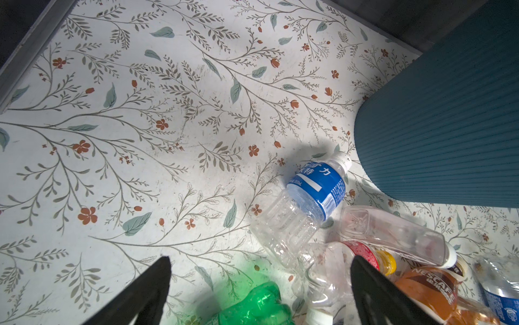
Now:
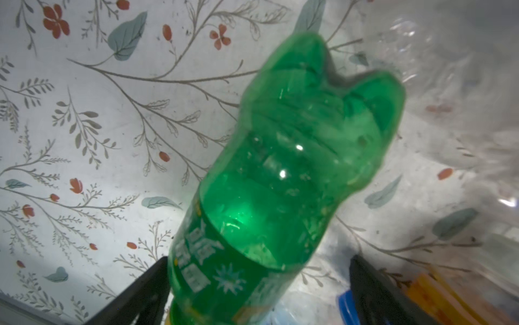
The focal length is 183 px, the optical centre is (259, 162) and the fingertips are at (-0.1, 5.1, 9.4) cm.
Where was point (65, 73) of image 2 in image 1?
[82, 244]
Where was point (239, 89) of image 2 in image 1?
[198, 247]
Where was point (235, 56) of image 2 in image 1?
[197, 232]
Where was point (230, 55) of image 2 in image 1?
[194, 232]
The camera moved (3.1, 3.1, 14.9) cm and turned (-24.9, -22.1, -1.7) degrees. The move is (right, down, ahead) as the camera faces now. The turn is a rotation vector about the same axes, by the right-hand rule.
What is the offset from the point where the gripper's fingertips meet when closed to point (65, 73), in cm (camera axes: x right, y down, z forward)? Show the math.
In image 1: (82, 244)
Lens distortion: small
Corrected for the turn = (82, 244) rotated by (24.9, 22.1, 1.7) degrees = (192, 148)
Shift in x = 192 - 65 = 127 px
Pixels from centre = 192 - 259 = -67 px
Depth = (focal length · move right - pixels from centre · move ahead) / shift = (183 · 3.1 - (-67) · 14.9) / 127 = (567.3 - (-998.3)) / 127 = 1565.6 / 127 = 12.3 cm
Right of the camera ≈ -13.2 cm
Down from the camera ≈ -5.6 cm
Offset = (right, down, depth) - fingertips = (-13.2, -5.6, 12.3) - (-0.1, 5.1, 9.4) = (-13.1, -10.7, 2.9) cm
Between the fingers? no
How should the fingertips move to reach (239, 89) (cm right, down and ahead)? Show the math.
In image 1: (198, 247)
Lens distortion: small, but non-square pixels can throw off triangulation
Depth ≈ 11.2 cm
Right of the camera ≈ -1.2 cm
Down from the camera ≈ -4.2 cm
Offset = (right, down, depth) - fingertips = (-1.2, -4.2, 11.2) - (-0.1, 5.1, 9.4) = (-1.1, -9.3, 1.8) cm
Between the fingers? no
